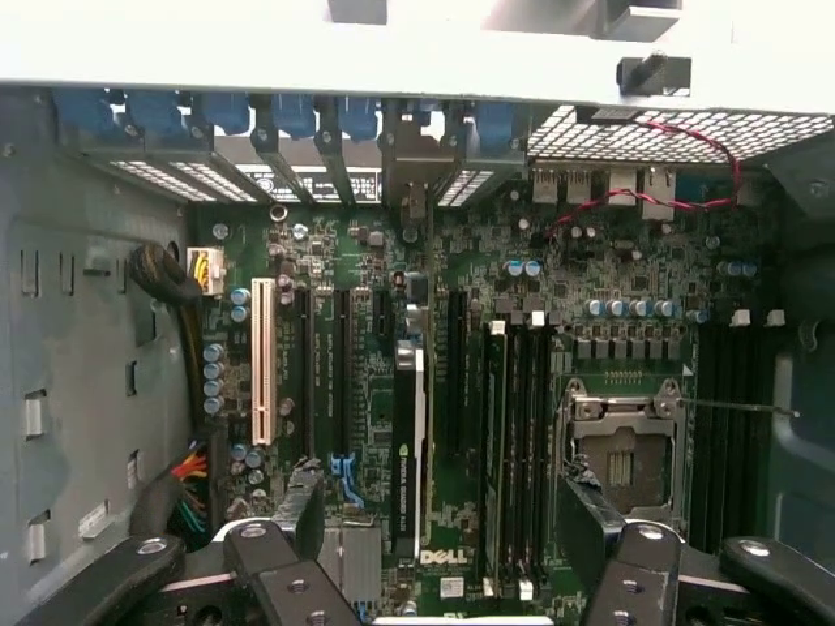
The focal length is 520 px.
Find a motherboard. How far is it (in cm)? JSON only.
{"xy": [448, 355], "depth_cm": 27.8}
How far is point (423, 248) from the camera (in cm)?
27.7
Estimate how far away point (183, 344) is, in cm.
26.7
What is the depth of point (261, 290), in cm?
26.0
